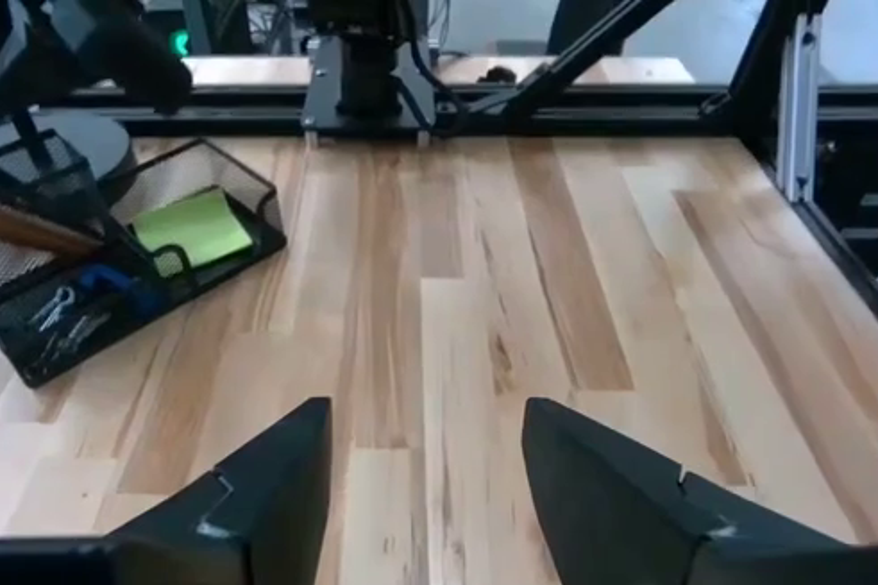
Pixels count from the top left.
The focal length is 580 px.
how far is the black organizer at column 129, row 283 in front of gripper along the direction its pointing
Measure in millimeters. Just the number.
285
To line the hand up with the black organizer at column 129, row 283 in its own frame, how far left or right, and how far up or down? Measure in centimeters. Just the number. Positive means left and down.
[18.7, 5.2]
